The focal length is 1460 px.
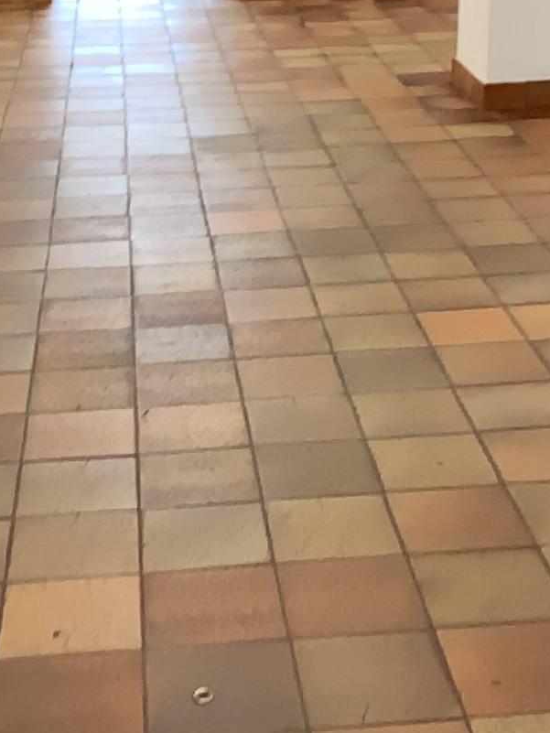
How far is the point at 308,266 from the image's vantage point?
428 centimetres

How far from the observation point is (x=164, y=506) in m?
2.98

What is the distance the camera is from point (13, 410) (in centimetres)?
341

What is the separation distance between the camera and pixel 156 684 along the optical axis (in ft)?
7.99

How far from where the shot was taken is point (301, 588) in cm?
270

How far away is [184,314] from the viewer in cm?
395

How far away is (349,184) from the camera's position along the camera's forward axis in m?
4.96

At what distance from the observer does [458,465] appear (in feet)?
10.3
